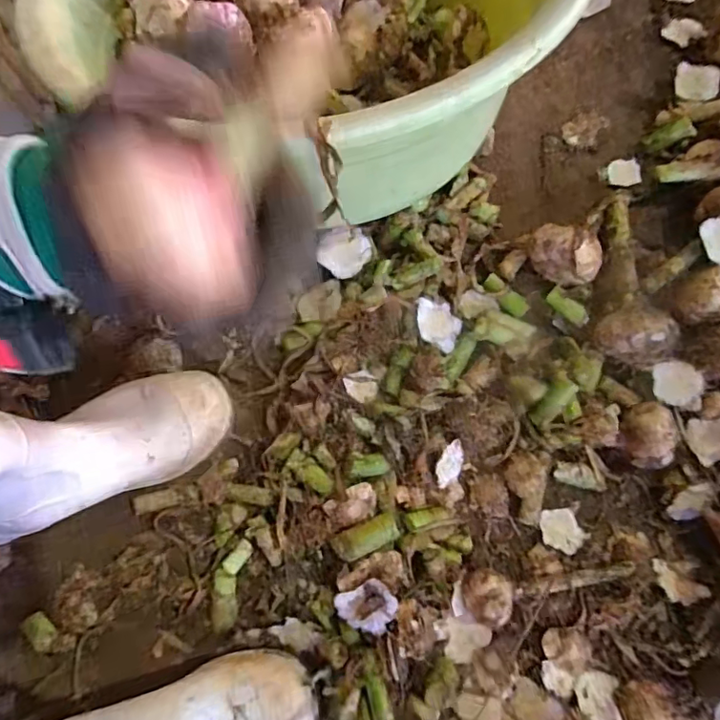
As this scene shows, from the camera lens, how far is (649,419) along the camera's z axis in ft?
1.468

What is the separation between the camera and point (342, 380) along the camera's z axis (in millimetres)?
492

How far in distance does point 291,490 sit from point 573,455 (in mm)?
253

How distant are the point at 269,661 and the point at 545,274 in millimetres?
411

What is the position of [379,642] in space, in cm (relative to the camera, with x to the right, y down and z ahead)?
(1.6, 22.4, 42.4)

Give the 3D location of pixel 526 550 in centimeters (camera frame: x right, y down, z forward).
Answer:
(14.5, 16.6, 46.6)

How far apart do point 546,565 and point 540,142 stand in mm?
436

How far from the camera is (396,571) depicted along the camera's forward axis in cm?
44.3

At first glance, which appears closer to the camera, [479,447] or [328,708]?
[328,708]

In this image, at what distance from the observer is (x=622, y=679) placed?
440 millimetres

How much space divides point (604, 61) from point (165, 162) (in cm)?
65.2

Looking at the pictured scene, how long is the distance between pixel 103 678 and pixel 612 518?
0.465 metres

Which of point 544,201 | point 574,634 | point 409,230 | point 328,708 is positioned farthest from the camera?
point 544,201

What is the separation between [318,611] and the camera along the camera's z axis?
0.441 m

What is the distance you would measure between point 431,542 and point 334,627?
105 mm

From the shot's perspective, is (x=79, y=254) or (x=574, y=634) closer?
(x=79, y=254)

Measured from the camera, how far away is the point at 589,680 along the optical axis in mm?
437

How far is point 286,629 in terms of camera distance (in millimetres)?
438

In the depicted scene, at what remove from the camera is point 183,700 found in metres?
0.397

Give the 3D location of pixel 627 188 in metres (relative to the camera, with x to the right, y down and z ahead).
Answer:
(0.278, -0.178, 0.556)

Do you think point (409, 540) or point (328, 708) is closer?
point (328, 708)

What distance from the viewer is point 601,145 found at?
1.907 ft

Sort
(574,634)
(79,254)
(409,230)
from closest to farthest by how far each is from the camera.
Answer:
(79,254), (574,634), (409,230)
